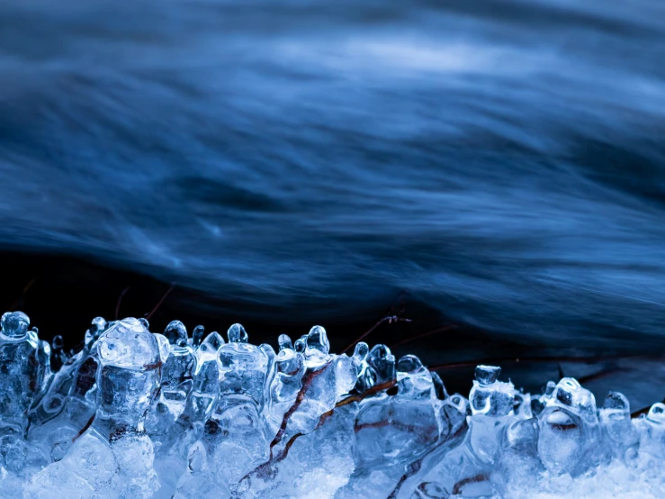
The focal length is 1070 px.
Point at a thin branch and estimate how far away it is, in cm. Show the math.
Position in the image: (373, 328)
Endpoints: (339, 352), (403, 317)
Apparent size = √((403 − 339)² + (352 − 317)²) = 73 px
Physical size ≈ 3.3 cm
Depth = focal length × physical size / apparent size = 1070 × 3.3 / 73 = 48.4 cm
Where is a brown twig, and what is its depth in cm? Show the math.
Position in the image: (316, 427)
Endpoints: (238, 481), (393, 380)
Apparent size = √((393 − 238)² + (481 − 380)²) = 185 px
Physical size ≈ 7.1 cm
Depth = focal length × physical size / apparent size = 1070 × 7.1 / 185 = 41.1 cm
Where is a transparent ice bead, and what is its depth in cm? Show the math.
Position in the image: (569, 430)
Endpoints: (566, 472), (570, 377)
Apparent size = √((570 − 566)² + (472 − 377)²) = 95 px
Physical size ≈ 3.6 cm
Depth = focal length × physical size / apparent size = 1070 × 3.6 / 95 = 40.5 cm
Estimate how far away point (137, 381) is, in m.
0.399
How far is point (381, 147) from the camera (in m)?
0.425
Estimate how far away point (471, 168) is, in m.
0.429
